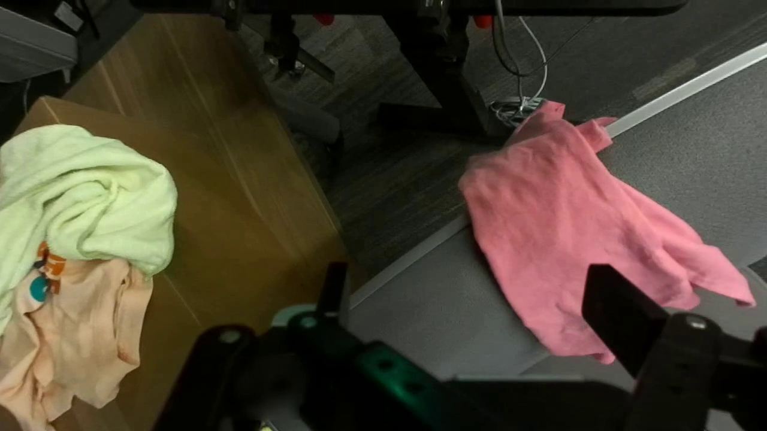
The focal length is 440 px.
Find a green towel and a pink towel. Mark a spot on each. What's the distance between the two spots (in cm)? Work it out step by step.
Green towel: pixel (86, 193), depth ~ 46.4 cm
Pink towel: pixel (563, 219), depth ~ 24.6 cm
Offset in the image plane ~ 41.6 cm
Depth offset = 46.4 - 24.6 = 21.8 cm
Total distance = sqrt(offset in the image plane**2 + depth offset**2) = sqrt(41.6**2 + 21.8**2) = 47.0 cm
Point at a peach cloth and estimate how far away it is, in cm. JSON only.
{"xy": [70, 337], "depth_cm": 48.2}
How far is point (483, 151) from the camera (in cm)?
136.5
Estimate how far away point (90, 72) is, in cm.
90.5
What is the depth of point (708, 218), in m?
0.255
